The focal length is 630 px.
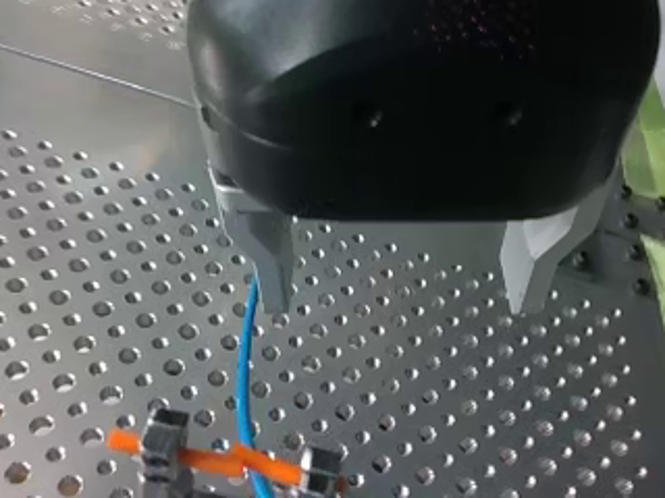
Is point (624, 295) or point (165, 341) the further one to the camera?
point (624, 295)

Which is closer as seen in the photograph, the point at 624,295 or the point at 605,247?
the point at 624,295

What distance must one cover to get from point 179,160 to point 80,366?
0.140 metres

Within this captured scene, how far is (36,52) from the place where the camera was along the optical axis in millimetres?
404

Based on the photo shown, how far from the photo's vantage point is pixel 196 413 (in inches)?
10.83

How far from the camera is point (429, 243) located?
1.222 ft

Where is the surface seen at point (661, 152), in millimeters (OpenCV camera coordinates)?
(259, -76, 492)

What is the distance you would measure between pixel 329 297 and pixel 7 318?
150 mm

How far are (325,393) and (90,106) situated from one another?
0.738 ft

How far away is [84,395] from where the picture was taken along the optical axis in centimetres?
26.9

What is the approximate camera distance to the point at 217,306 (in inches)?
12.28

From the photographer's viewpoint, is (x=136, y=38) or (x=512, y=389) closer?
(x=512, y=389)

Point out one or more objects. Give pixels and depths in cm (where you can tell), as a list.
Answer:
- thin blue cable (244, 374)
- orange-tabbed fork clip (221, 463): 10.2 cm

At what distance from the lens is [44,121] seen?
367 millimetres

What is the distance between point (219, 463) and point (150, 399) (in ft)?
0.606

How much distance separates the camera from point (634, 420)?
1.056 feet

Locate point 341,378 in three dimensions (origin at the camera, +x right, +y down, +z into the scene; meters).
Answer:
(0.004, 0.062, 0.301)

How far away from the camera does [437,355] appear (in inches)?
12.66
